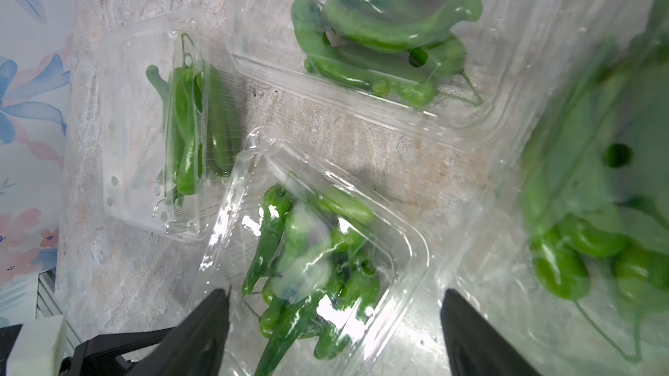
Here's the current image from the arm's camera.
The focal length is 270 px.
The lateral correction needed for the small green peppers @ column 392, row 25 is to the right.
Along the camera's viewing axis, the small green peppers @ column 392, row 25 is 147 millimetres out.
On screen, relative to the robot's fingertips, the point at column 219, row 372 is lower.
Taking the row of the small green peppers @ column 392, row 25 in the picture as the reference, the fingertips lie below it.
